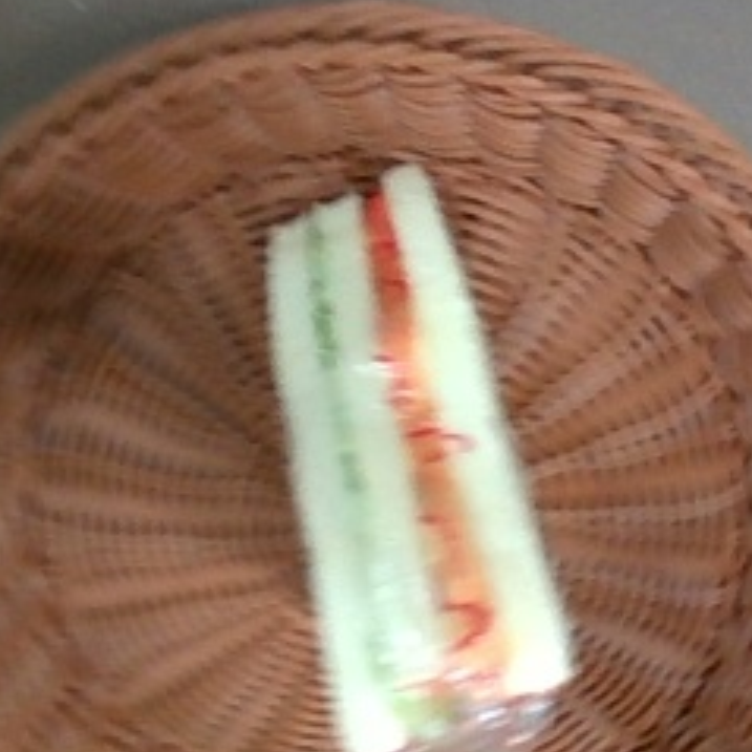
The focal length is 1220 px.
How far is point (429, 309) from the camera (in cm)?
30.2
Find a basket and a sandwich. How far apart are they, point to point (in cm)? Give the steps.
Basket: pixel (86, 646), depth ≈ 38.0 cm
Sandwich: pixel (416, 464), depth ≈ 28.1 cm
Gap across the image ≈ 12.7 cm
Depth gap = 38.0 - 28.1 = 9.9 cm
Straight-line distance = sqrt(gap across the image^2 + depth gap^2) = sqrt(12.7^2 + 9.9^2) = 16.1 cm
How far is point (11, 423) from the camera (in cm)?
35.7
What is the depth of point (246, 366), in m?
0.360
